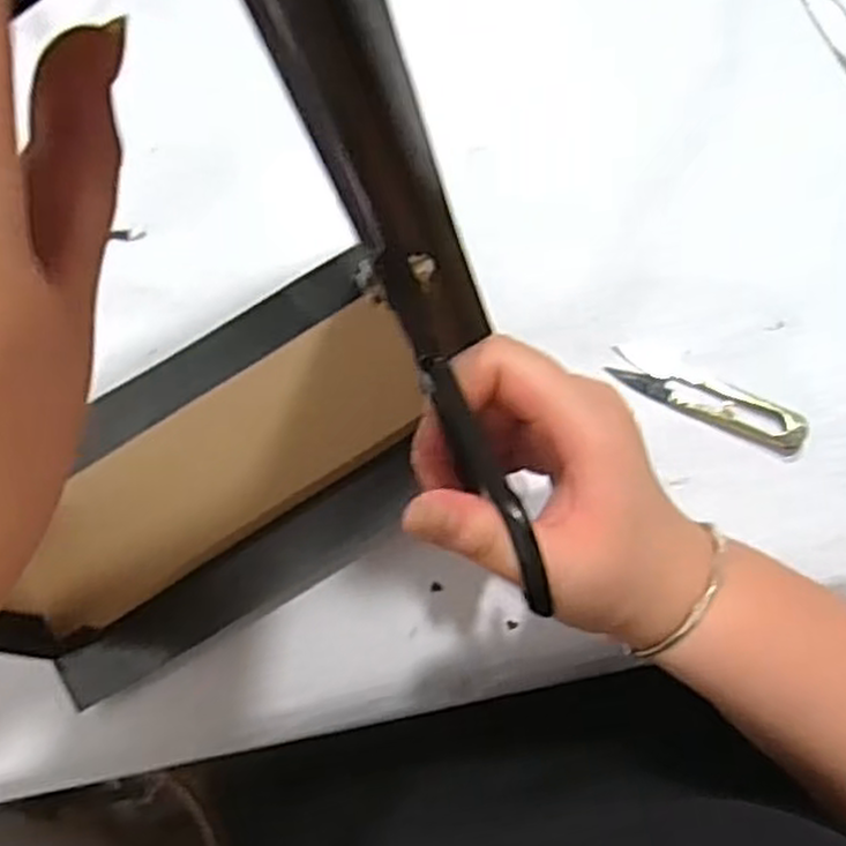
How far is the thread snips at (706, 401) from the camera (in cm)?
43.3
